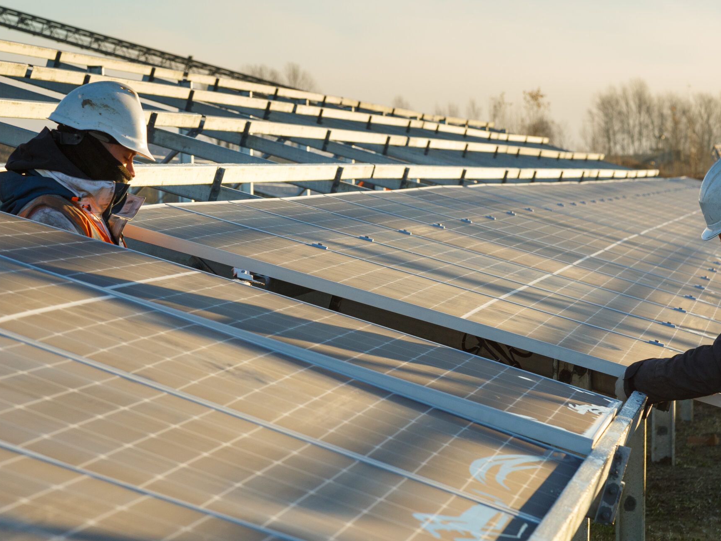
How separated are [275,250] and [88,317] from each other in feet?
7.29

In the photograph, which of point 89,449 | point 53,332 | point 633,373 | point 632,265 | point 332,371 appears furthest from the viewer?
point 632,265

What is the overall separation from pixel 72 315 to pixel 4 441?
1.00 meters

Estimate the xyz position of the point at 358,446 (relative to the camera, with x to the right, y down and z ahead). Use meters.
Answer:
(-0.01, 0.59, 2.72)

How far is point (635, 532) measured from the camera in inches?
310

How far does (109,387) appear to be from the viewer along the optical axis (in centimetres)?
261

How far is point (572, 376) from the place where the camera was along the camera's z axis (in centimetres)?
573

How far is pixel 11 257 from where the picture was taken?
354cm

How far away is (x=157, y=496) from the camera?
2.07m

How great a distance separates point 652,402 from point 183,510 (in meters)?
2.98

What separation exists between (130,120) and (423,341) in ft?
6.80

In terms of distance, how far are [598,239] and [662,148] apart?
72.2m

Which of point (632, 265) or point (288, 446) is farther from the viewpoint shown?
point (632, 265)

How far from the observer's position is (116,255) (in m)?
4.00

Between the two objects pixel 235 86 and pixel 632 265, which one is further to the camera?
pixel 235 86

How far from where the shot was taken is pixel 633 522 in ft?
25.7

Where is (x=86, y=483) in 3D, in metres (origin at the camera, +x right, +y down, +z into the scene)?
(-0.67, 0.52, 2.04)

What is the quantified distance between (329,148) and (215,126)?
4.00 metres

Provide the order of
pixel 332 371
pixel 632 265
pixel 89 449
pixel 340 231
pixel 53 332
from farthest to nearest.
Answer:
1. pixel 632 265
2. pixel 340 231
3. pixel 332 371
4. pixel 53 332
5. pixel 89 449

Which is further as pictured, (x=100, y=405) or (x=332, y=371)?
(x=332, y=371)

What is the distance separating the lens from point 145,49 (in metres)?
32.3

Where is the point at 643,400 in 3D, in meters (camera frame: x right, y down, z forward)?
(1.47, 0.67, 4.10)

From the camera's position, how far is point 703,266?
983cm
